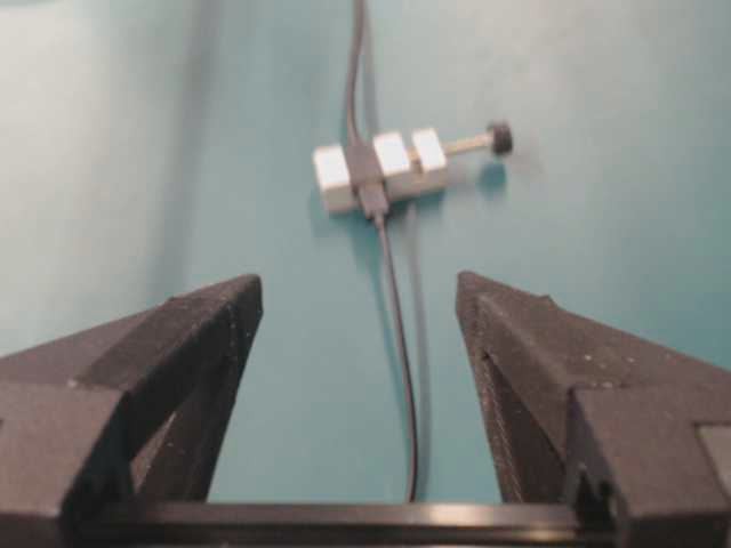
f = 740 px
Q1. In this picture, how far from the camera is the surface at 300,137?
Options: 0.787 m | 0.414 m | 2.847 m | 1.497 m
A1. 0.414 m

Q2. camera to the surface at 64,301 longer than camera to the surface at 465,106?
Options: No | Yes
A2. No

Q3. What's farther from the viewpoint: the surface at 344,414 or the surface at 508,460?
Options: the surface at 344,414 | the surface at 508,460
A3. the surface at 344,414

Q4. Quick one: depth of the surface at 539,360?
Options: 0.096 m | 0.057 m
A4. 0.096 m

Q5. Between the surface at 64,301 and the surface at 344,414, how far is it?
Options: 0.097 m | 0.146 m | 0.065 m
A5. 0.146 m

